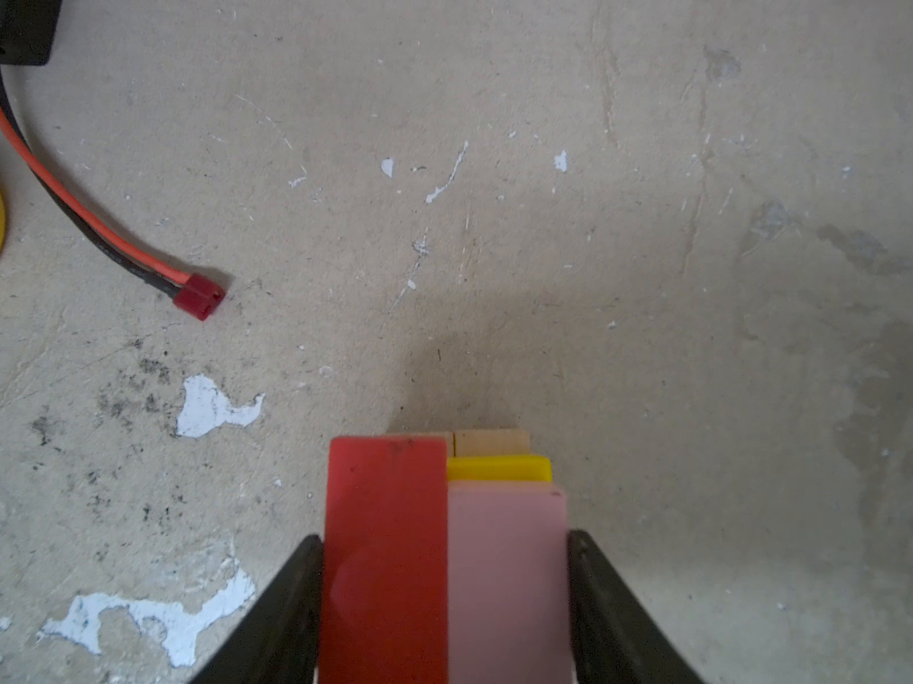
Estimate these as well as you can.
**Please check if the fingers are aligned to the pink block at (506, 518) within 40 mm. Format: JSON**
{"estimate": true}

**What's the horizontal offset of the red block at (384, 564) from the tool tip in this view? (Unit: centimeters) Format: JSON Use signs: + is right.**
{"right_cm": -1.2}

